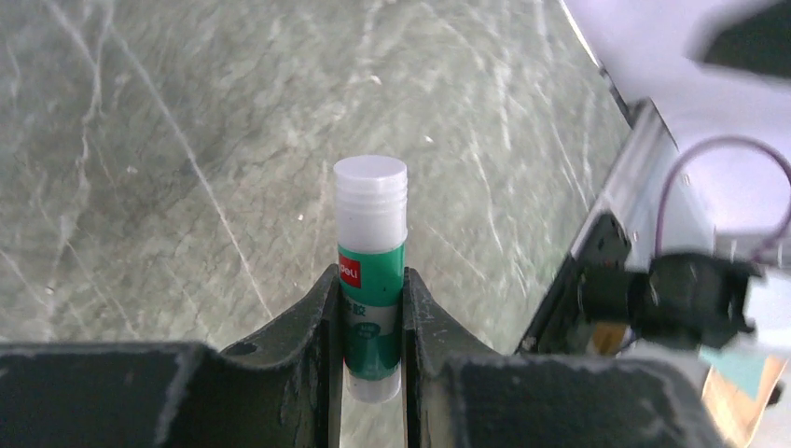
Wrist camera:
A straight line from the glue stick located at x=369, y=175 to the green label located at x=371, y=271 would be 1.1 inches long.
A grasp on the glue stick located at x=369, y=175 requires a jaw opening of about 0.7 inches.
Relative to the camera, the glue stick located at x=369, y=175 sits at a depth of 4.0 inches.
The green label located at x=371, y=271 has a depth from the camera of 4.4 inches.
